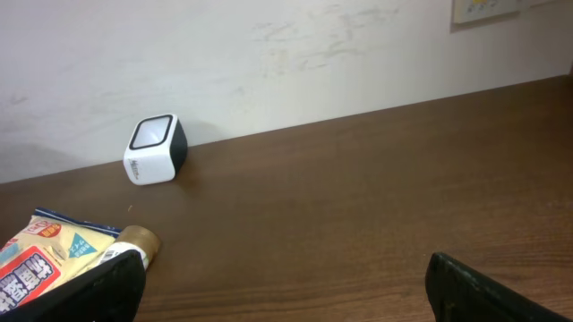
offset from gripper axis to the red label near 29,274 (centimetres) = left by 25.1, down by 14.8
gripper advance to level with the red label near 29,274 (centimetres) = 13.7
